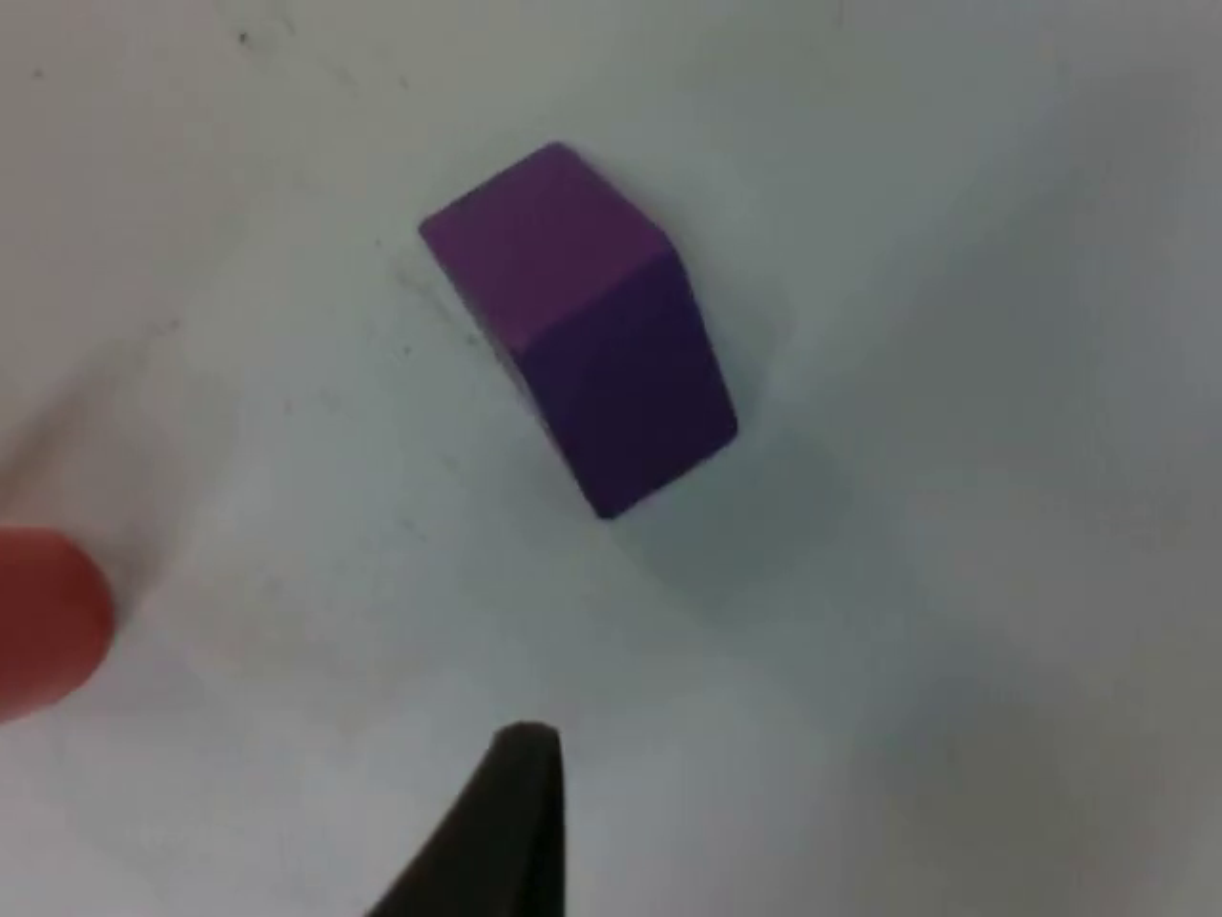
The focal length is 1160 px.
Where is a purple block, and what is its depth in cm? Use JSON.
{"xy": [583, 325], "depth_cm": 16.9}
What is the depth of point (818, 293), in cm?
20.6
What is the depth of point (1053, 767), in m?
0.21
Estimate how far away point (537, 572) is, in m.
0.20
